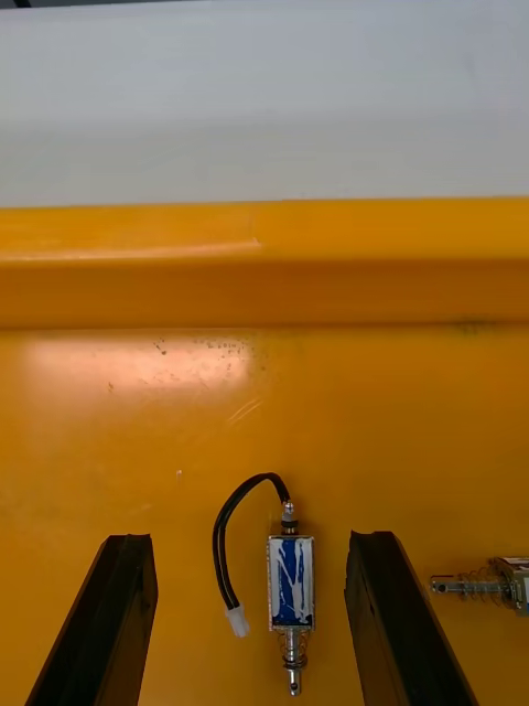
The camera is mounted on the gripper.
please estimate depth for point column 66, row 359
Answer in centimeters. Approximately 16.8cm.
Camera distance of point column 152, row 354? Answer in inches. Roughly 6.6in from the viewpoint.
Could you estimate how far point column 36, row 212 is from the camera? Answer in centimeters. Around 10.4cm.
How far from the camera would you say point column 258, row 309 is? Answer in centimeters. It's about 14.3cm away.
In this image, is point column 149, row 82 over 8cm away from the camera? Yes.
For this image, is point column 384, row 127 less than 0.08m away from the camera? No.
